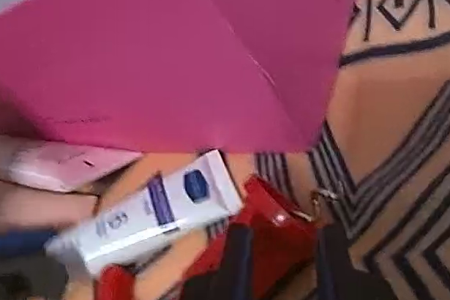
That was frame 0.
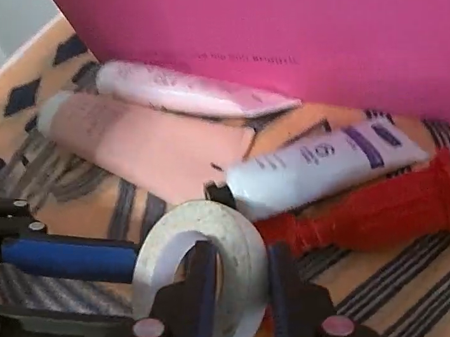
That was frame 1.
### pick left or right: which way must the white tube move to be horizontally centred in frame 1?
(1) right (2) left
2

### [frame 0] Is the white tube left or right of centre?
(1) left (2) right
1

